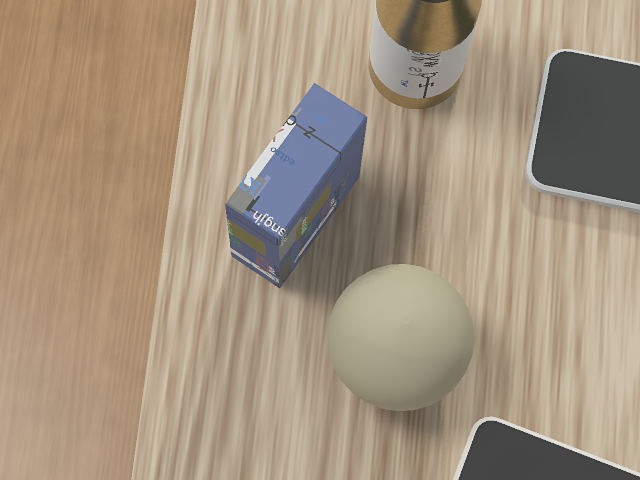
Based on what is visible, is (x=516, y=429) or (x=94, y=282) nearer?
(x=516, y=429)

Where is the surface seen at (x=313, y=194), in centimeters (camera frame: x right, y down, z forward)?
(-0.3, -2.0, 69.3)

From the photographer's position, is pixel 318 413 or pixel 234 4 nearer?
pixel 318 413

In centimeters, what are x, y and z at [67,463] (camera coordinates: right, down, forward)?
(-23.0, 20.4, 145.1)

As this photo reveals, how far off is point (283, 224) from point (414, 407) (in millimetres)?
104

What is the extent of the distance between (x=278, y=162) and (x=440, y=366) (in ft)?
0.37

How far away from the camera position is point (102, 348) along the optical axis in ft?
4.86

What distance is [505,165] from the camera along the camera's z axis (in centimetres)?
78.4

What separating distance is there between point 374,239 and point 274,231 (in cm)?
10.0

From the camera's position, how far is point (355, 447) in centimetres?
74.3

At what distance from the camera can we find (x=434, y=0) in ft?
2.26

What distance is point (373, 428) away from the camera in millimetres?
745

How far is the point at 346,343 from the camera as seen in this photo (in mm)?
702

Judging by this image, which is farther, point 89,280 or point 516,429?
point 89,280

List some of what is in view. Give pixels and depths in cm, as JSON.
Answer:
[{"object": "box", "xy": [296, 185], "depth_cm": 68.9}]

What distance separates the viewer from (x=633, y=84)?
2.586ft

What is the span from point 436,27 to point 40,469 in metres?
0.86

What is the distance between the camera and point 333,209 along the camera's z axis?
76.7cm
